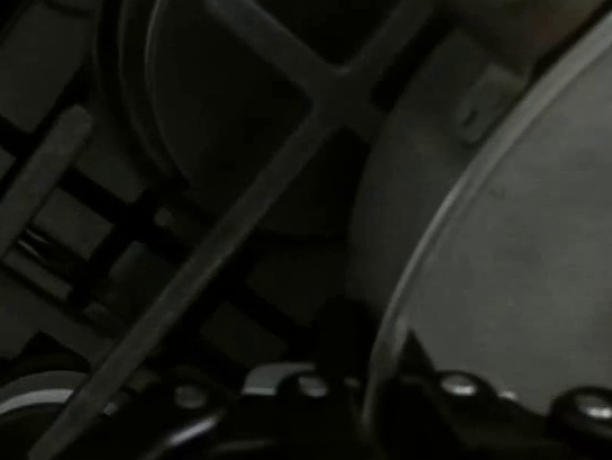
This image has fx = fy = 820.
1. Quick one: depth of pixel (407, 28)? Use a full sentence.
The distance between the camera and pixel (407, 28) comes out to 21.3 cm.
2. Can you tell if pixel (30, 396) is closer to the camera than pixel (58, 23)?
No
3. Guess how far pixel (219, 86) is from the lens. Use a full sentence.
From where the picture was taken, pixel (219, 86) is about 24.2 cm away.
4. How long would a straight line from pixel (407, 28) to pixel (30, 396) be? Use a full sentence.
Between pixel (407, 28) and pixel (30, 396), the distance is 17.5 cm.
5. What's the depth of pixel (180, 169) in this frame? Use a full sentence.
The range from the camera to pixel (180, 169) is 25.0 cm.
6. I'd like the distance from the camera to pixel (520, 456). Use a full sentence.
Pixel (520, 456) lies at roughly 10.5 cm from the camera.
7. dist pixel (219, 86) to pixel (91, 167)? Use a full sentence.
distance from pixel (219, 86) to pixel (91, 167) is roughly 4.9 cm
